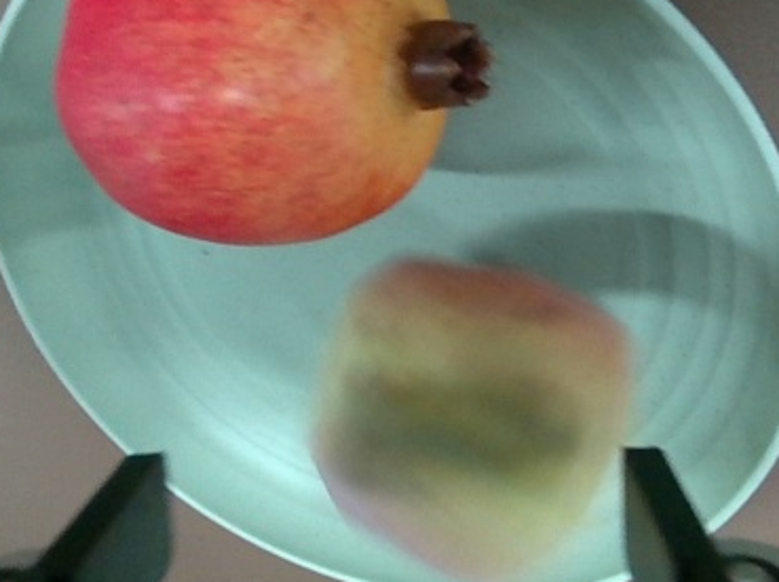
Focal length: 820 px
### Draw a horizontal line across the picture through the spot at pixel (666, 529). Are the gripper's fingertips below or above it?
Above

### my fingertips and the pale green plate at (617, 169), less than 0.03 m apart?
No

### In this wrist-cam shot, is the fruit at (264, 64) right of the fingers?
No

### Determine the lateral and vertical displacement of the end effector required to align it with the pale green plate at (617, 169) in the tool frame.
0.051 m to the right and 0.057 m up

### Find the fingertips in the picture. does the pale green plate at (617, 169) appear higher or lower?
Higher

